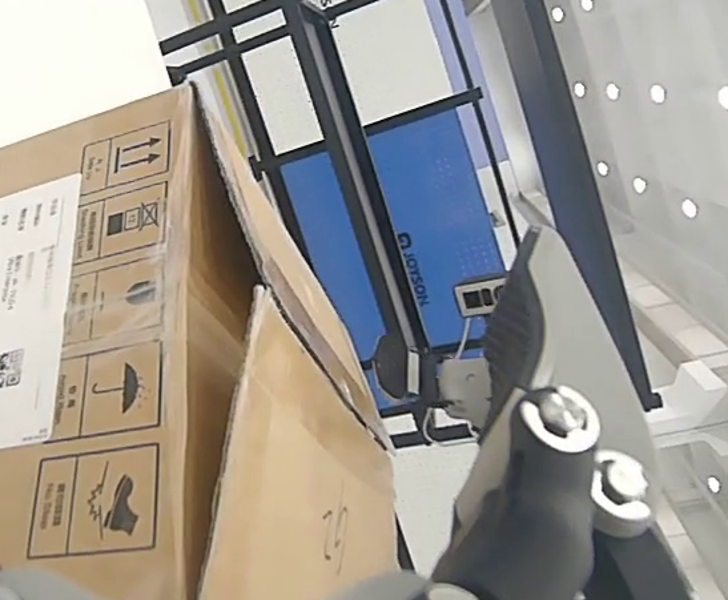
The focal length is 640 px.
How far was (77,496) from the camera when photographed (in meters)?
0.21

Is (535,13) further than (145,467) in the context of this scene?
Yes

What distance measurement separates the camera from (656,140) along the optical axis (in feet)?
21.51

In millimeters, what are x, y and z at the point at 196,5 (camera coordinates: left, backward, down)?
(793, -2900, -1439)

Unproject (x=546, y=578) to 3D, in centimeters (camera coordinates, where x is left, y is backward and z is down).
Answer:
(-1.8, -7.4, 2.8)

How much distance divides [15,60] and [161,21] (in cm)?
235.7

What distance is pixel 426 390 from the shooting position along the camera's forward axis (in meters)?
0.61

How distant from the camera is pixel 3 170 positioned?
0.964ft

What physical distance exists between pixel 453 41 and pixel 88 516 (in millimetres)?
3055

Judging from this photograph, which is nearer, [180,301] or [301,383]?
[180,301]

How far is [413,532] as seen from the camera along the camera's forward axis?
380.9 cm

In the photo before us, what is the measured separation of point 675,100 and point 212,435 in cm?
693.9

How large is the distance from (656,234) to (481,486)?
732.3 centimetres

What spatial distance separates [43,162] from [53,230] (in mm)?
49

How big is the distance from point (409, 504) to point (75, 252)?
12.106 ft

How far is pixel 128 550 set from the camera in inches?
7.75

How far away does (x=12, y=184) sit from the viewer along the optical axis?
0.29 metres

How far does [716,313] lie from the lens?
255.88 inches

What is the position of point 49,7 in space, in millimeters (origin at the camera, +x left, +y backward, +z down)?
(256, -465, -242)

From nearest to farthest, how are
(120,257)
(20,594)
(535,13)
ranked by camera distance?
(20,594), (120,257), (535,13)

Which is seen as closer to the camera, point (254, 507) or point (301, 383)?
point (254, 507)

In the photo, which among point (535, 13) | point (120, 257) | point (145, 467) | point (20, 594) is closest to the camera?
point (20, 594)

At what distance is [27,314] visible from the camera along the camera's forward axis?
0.810ft
